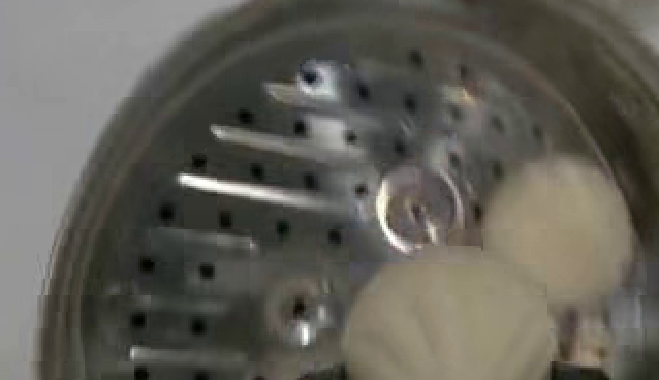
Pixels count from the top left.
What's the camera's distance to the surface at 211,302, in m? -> about 0.300 metres
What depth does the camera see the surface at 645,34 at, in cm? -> about 54.3 centimetres
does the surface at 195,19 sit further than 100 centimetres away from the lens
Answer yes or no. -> no
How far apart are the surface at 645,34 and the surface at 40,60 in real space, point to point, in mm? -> about 450 millimetres
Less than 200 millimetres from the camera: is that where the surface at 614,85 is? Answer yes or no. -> no
